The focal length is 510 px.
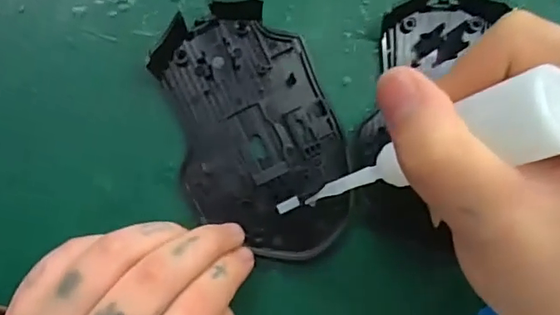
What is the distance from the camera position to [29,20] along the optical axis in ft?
0.74

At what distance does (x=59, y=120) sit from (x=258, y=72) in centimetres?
9.3

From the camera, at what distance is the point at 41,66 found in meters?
0.23

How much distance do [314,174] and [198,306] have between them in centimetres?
8.0

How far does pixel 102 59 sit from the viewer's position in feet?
0.75

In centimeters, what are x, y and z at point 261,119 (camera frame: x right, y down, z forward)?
(-0.9, -1.7, 23.1)

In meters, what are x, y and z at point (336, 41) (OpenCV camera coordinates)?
(0.026, -0.053, 0.239)

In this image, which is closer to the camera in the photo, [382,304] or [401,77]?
[401,77]

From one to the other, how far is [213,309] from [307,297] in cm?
5.8

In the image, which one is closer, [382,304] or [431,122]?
[431,122]

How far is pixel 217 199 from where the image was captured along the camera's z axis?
0.738 ft

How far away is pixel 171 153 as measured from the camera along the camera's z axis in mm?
229

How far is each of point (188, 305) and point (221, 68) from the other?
10.7cm

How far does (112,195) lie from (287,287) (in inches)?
3.52

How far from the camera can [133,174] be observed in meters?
0.23

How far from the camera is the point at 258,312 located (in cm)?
22.5

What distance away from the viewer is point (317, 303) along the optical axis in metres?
0.23

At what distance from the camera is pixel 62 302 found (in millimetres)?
176

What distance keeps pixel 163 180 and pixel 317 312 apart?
9.3 centimetres

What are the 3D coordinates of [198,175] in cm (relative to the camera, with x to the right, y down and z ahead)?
(-3.7, 0.8, 22.6)

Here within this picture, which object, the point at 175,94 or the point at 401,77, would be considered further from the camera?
the point at 175,94
